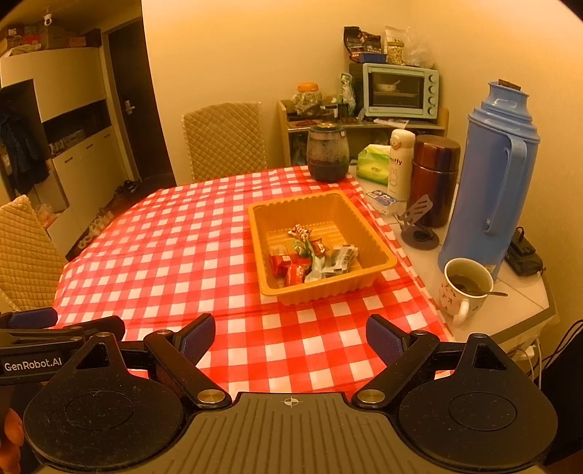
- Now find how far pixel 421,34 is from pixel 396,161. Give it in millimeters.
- Approximately 1133 millimeters.
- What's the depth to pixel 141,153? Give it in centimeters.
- I'd estimate 293.4 centimeters.
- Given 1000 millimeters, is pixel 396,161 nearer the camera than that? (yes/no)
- yes
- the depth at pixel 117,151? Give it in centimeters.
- Looks like 266.2 centimeters.
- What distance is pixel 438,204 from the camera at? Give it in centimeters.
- Roughly 53.6 centimeters from the viewpoint.
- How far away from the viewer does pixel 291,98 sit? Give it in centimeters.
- About 141.4 centimeters from the camera.
